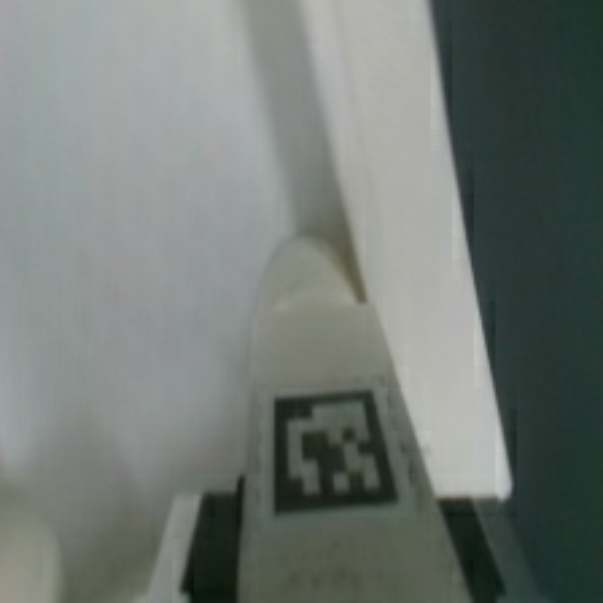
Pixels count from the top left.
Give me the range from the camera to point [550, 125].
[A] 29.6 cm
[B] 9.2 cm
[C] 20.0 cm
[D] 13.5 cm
[D] 13.5 cm

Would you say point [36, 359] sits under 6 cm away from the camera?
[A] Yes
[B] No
[B] No

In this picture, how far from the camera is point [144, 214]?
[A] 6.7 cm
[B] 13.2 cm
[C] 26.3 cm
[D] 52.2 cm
[B] 13.2 cm

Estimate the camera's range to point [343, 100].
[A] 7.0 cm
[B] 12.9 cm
[B] 12.9 cm

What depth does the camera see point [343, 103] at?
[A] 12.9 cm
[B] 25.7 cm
[A] 12.9 cm

